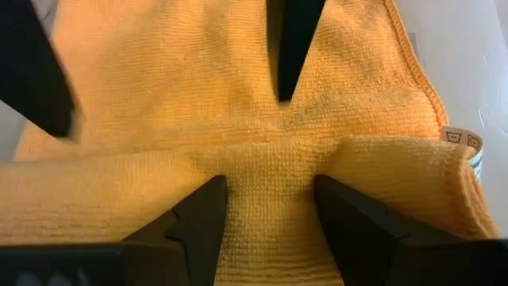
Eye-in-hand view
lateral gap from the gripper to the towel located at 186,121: 1.7 in to the left
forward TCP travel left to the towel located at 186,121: 1.0 in
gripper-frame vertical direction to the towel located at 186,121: up
